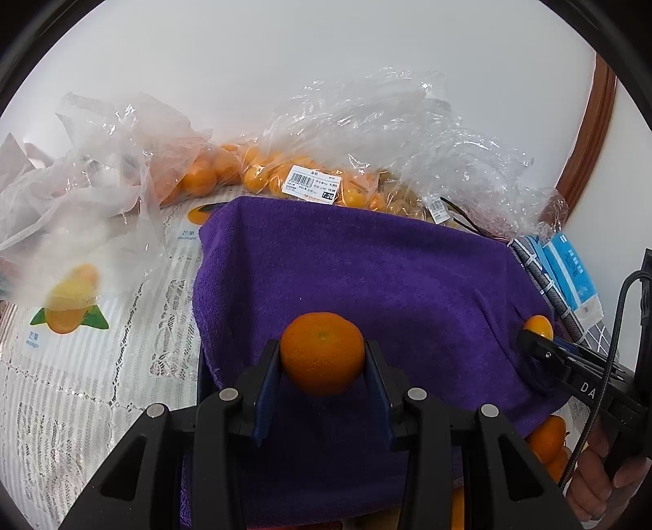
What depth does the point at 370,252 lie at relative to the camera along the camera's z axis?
0.730 feet

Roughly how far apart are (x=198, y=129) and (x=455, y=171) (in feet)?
1.243

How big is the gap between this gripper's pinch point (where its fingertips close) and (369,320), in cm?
5.5

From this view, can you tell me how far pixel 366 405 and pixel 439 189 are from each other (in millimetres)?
286

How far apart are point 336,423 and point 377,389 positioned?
5.2 cm

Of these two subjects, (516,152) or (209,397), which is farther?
(516,152)

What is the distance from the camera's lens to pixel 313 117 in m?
0.267

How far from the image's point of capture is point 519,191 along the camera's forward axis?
1.290ft

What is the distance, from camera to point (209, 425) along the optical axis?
6.0cm

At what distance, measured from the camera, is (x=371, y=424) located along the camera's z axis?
123 millimetres

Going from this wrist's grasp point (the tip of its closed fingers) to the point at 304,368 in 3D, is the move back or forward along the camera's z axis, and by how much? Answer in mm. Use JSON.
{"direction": "back", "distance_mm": 30}

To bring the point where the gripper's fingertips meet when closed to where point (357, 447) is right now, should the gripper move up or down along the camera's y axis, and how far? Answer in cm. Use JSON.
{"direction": "down", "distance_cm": 5.4}

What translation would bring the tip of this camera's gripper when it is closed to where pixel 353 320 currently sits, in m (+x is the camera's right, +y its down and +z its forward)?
(0.022, -0.009, 0.040)

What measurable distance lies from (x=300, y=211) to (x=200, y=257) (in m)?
0.089

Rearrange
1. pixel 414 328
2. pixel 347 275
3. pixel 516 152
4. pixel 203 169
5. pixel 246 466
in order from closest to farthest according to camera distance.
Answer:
pixel 246 466 < pixel 414 328 < pixel 347 275 < pixel 203 169 < pixel 516 152

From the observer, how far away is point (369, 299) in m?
0.187

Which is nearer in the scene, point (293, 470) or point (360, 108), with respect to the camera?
point (293, 470)

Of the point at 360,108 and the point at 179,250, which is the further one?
the point at 360,108

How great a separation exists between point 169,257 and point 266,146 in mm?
171

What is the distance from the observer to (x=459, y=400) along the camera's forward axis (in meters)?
0.142

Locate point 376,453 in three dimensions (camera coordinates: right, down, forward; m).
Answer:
(0.030, 0.093, 0.111)

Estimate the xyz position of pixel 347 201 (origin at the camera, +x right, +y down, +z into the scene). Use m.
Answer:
(0.027, -0.085, 0.252)

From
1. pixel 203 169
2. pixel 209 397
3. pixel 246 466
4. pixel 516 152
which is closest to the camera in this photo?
pixel 209 397

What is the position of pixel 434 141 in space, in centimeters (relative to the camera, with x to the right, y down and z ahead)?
(16.4, -20.5, 29.5)

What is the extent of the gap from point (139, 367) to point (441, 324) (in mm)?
219

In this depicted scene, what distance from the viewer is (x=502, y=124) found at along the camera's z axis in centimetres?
29.9

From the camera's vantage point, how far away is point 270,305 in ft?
0.537
